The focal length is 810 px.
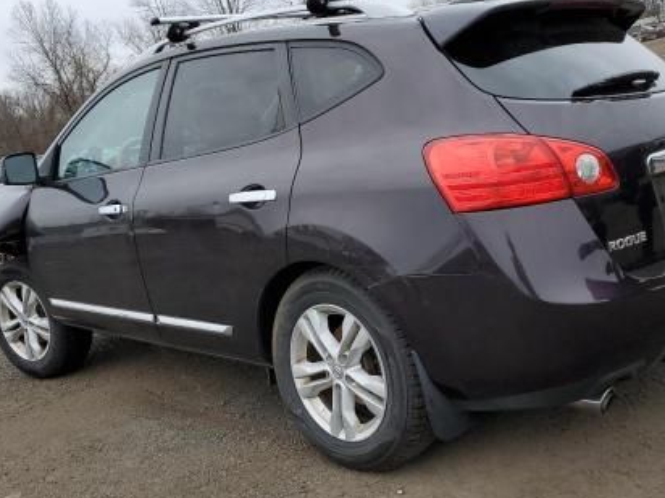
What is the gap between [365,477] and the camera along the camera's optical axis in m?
3.12

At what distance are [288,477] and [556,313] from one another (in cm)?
136

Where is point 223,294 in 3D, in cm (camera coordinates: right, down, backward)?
(-46, 19, -349)

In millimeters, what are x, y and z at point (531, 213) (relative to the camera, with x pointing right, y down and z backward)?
(632, -113, -2521)

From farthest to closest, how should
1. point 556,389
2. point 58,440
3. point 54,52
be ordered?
point 54,52
point 58,440
point 556,389

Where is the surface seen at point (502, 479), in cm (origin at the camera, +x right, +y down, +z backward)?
(63, 85, -294)

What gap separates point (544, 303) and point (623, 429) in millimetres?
980

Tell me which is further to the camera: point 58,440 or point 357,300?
point 58,440

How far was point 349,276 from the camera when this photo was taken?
9.66ft

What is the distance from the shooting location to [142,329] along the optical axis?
4084mm

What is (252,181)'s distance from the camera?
3.26 metres

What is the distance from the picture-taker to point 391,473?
3.10 meters

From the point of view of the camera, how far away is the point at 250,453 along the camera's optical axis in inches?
139

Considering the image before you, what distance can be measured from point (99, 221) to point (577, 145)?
8.33 feet

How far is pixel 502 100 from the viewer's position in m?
2.67

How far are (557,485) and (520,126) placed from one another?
1.29 meters

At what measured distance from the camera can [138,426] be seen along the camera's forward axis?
4073 millimetres

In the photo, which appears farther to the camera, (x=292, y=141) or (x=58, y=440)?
(x=58, y=440)

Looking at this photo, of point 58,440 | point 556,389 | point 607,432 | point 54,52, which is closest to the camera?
point 556,389

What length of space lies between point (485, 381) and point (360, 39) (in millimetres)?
1358

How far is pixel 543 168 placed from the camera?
2533 millimetres

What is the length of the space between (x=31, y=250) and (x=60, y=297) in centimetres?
37

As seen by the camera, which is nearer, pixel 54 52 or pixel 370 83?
pixel 370 83
